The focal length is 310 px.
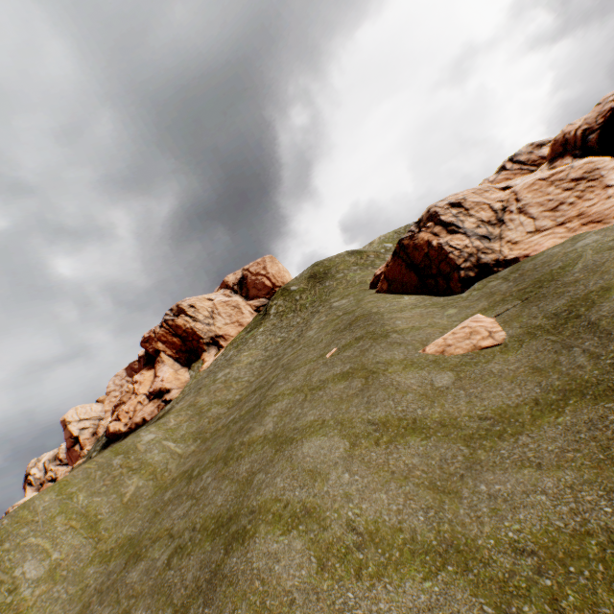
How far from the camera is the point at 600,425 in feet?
19.3

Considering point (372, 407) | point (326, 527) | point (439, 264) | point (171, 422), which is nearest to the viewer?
point (326, 527)

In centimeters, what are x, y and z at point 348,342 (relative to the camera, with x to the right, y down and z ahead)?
(232, 200, 1708)

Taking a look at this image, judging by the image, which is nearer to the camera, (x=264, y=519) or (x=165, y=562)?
(x=264, y=519)

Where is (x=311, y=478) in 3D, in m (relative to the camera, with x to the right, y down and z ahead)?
(0.12, 4.77, 8.55)

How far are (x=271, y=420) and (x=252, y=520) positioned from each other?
550 centimetres

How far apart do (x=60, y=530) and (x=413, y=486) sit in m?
16.5

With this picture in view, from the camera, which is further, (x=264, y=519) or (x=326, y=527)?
(x=264, y=519)

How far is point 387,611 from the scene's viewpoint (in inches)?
203

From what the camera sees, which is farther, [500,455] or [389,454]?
[389,454]

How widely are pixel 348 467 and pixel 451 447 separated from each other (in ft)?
8.89

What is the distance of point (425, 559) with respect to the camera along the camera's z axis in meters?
5.64

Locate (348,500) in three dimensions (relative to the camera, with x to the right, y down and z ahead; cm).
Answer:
(101, 467, 741)

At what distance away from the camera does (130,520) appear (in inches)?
554

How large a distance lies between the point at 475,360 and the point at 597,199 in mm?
10725

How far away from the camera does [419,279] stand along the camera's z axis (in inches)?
816

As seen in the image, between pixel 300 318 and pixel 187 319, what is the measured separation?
70.6 feet

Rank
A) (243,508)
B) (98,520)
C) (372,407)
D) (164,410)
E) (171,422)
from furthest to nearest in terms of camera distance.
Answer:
1. (164,410)
2. (171,422)
3. (98,520)
4. (372,407)
5. (243,508)

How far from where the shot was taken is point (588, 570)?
14.3 feet

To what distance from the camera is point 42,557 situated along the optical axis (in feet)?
42.0

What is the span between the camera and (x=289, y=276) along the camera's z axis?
5347cm

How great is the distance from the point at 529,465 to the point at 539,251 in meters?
12.2

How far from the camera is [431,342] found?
42.1 ft
